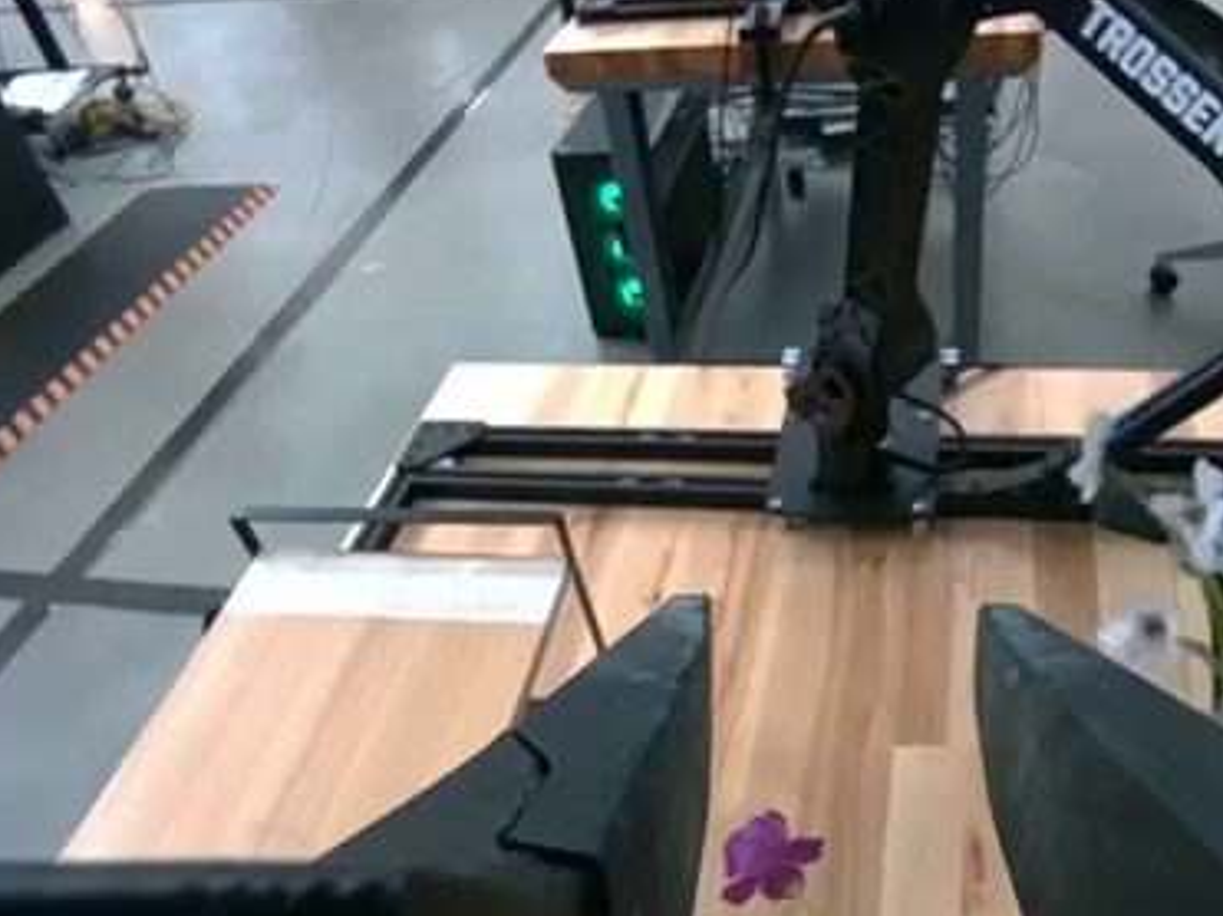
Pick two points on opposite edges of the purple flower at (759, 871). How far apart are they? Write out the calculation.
Actual size ≈ 3.3 cm
Opposite edges: (739, 905), (787, 825)
Size in pixels = √((787 − 739)² + (905 − 825)²) = 93 px
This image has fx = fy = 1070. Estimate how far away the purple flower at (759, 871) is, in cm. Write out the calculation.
Distance = focal length × actual size ÷ size in pixels = 1070 × 3.3 ÷ 93 = 38.0 cm
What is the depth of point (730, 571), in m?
0.80
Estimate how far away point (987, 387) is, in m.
0.92
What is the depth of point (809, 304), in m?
2.42
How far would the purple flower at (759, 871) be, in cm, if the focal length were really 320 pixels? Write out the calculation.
Distance = focal length × actual size ÷ size in pixels = 320 × 3.3 ÷ 93 = 11.4 cm
